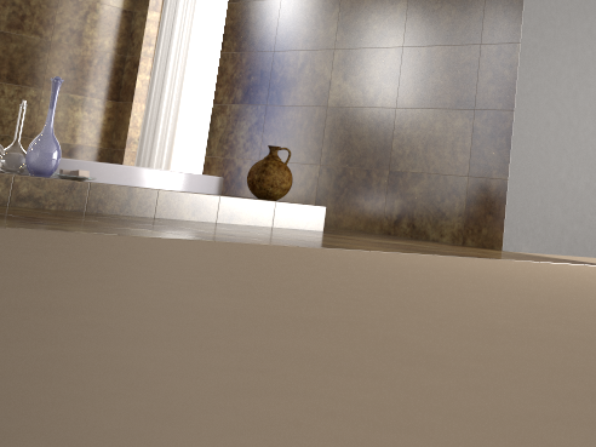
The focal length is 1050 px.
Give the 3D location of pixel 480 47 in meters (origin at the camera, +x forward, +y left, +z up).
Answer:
(5.57, -0.98, 0.93)

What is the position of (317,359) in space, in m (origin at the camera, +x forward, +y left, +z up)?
(1.14, -0.02, -0.13)

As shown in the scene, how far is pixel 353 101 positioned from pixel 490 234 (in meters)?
1.32

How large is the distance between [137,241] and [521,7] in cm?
317

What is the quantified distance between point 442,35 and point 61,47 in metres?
3.31

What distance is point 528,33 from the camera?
5408 millimetres

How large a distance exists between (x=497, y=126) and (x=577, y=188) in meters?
0.69

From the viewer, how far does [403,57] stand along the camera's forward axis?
19.7 ft

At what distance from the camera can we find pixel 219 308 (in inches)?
59.7

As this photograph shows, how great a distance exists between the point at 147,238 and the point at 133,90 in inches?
204

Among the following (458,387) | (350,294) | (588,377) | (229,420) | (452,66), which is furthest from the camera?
(452,66)

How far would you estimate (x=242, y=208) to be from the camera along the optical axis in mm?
5071

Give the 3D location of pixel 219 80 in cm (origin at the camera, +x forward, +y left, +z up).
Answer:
(731, 54, 98)

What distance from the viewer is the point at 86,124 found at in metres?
8.09

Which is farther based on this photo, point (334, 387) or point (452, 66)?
point (452, 66)

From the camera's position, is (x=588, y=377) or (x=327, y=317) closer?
(x=588, y=377)

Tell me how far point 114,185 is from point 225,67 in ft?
9.25

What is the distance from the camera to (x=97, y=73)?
26.6ft

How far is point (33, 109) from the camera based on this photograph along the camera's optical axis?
7807 mm

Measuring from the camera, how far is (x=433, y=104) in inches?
229

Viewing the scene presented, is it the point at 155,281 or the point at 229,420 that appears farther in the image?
the point at 155,281

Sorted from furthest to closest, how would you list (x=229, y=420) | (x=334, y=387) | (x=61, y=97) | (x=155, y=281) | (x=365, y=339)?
(x=61, y=97) > (x=155, y=281) > (x=365, y=339) > (x=334, y=387) > (x=229, y=420)

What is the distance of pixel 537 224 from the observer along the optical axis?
557 cm
